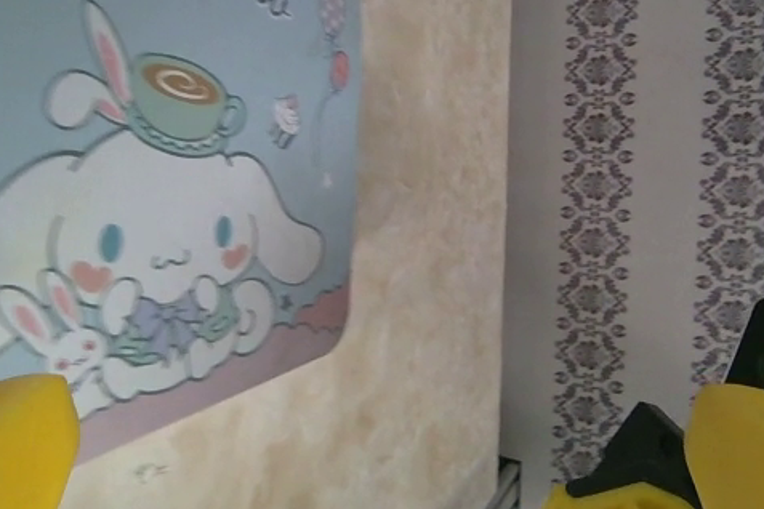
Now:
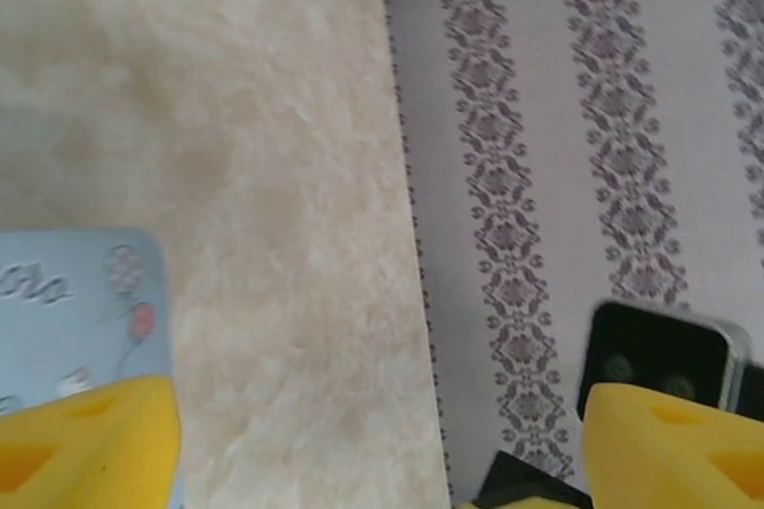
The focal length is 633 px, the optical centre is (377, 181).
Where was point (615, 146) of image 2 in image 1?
[736, 47]
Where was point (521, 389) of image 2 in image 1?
[585, 281]
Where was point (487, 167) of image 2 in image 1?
[590, 53]
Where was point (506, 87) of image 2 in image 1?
out of view
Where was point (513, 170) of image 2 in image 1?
[618, 60]
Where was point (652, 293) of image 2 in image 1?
[744, 204]
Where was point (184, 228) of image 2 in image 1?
hidden
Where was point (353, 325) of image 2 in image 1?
[449, 179]
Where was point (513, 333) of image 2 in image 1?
[587, 225]
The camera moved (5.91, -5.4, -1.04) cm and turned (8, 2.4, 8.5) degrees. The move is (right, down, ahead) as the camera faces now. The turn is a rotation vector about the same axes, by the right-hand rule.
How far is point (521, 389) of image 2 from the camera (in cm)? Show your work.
In image 1: (585, 281)
Lens distortion: small
Corrected for the turn = (585, 281) rotated by (-8, -2.4, -8.5) degrees = (581, 341)
Parallax in x = 581 - 521 = 60 px
Pixels from centre = 581 - 377 = 204 px
Depth = (focal length * move right - pixels from centre * move ahead) / parallax = (633 * 5.91 - 204 * (-1.04)) / 60 = (3741.03 - (-212.16)) / 60 = 3953.19 / 60 = 65.9 cm
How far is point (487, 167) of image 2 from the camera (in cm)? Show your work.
In image 1: (590, 53)
Lens distortion: small
Corrected for the turn = (590, 53) rotated by (-8, -2.4, -8.5) degrees = (543, 117)
Parallax in x = 543 - 487 = 56 px
Pixels from centre = 543 - 377 = 166 px
Depth = (focal length * move right - pixels from centre * move ahead) / parallax = (633 * 5.91 - 166 * (-1.04)) / 56 = (3741.03 - (-172.64)) / 56 = 3913.67 / 56 = 69.9 cm
